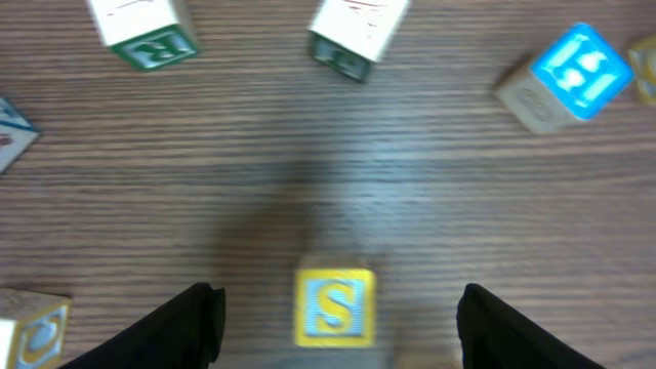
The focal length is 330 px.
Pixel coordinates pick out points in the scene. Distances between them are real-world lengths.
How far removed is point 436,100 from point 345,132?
0.047m

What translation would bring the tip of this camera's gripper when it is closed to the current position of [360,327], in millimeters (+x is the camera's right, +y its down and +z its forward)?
(13, 21, 33)

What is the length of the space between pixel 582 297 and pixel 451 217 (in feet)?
0.251

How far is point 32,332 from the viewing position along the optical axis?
0.444 feet

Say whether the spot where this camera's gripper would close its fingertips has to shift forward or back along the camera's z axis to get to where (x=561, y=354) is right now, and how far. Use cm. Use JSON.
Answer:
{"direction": "back", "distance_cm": 3.6}

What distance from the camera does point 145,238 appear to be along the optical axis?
158mm

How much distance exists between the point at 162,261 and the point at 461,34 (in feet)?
0.602

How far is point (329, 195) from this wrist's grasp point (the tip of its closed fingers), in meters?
0.071

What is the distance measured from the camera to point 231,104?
0.161 m

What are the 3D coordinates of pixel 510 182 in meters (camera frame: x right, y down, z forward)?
(0.090, -0.001, 0.163)

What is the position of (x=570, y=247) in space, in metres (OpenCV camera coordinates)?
(0.119, 0.031, 0.163)

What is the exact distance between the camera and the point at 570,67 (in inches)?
5.26

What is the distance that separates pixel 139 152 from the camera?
6.25 inches

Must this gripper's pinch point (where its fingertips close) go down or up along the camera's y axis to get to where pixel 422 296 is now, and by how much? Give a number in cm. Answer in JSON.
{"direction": "down", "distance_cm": 2.0}

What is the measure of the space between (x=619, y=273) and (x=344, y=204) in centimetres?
14.1

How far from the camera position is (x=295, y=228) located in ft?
0.524

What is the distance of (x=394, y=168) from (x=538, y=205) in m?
0.074

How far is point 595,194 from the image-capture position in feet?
0.539

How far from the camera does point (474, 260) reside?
16.1cm

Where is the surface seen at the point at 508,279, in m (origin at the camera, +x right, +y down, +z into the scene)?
(0.088, 0.046, 0.162)

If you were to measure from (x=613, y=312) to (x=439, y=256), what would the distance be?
0.299 ft

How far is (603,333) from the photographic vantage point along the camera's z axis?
0.532 ft
